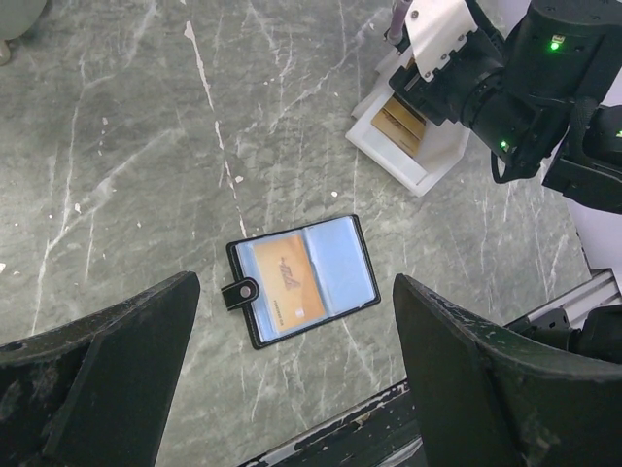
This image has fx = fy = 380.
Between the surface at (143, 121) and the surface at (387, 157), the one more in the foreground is the surface at (143, 121).
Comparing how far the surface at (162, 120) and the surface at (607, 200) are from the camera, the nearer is the surface at (607, 200).
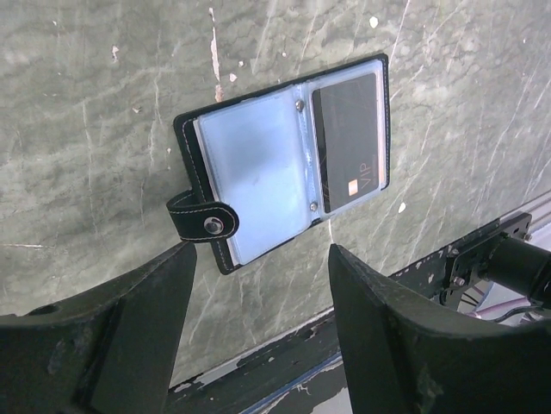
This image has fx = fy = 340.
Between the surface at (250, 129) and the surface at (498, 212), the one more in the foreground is the surface at (250, 129).
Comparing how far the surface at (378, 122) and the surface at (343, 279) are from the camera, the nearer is the surface at (343, 279).
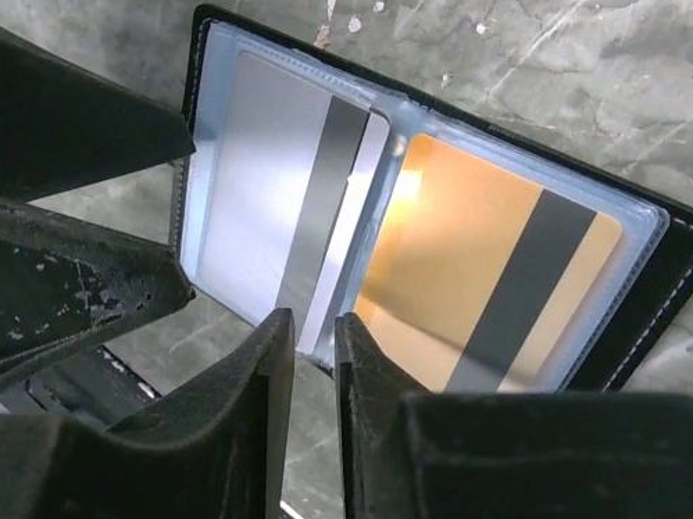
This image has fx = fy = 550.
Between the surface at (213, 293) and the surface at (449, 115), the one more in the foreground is the surface at (449, 115).
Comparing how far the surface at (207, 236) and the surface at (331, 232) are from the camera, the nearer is the surface at (331, 232).
